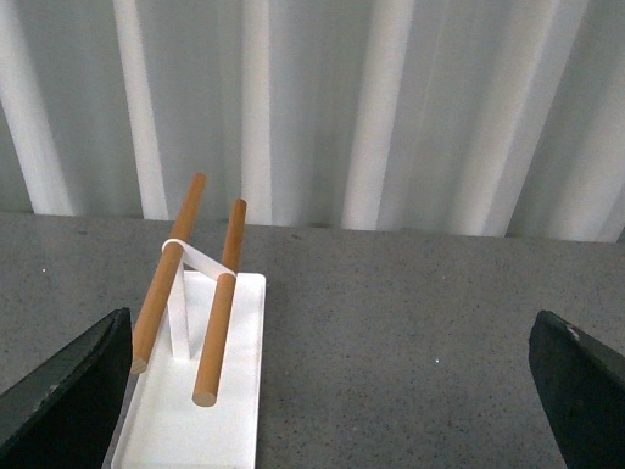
What is the range offset of the spot at x=118, y=271 behind the spot at x=174, y=333?
Options: 252 mm | 982 mm | 498 mm | 128 mm

128 mm

What is the range offset of the spot at x=613, y=227 behind the spot at x=597, y=74?
Options: 66 mm | 101 mm | 43 mm | 156 mm

101 mm

What distance is the spot at x=282, y=16 from the camera at?
Options: 516 mm | 267 mm | 1000 mm

516 mm

how far away is the spot at x=412, y=45 from the camera in this shot
Options: 549 mm | 323 mm | 933 mm | 1585 mm

549 mm

Depth to the spot at x=335, y=57, please.
Options: 340 mm | 583 mm

583 mm

